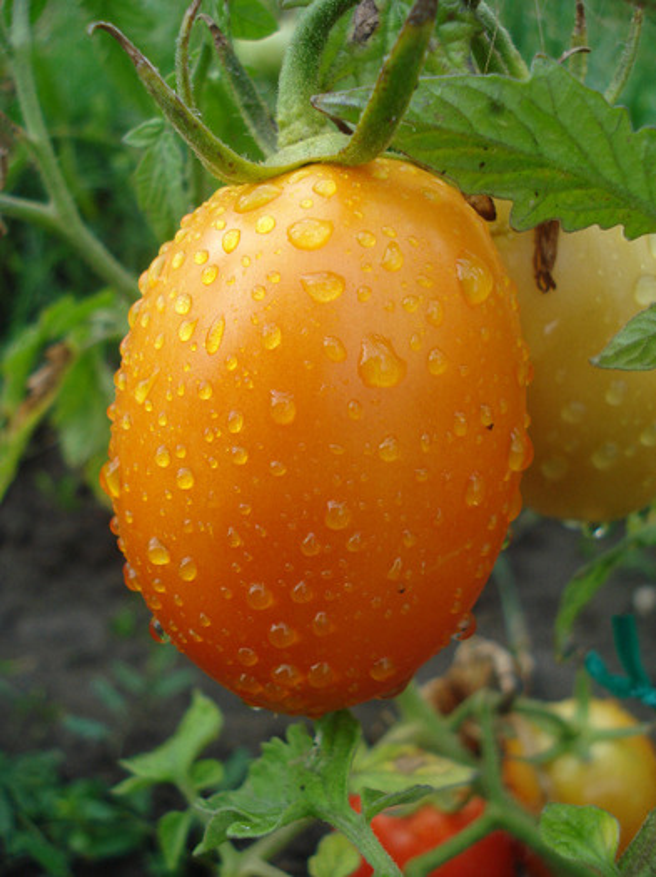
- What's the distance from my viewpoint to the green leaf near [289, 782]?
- 19.2 cm
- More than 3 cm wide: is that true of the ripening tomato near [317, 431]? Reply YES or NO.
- YES
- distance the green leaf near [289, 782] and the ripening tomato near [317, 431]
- 5.7 cm
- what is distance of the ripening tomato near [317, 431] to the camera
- 16.4 cm
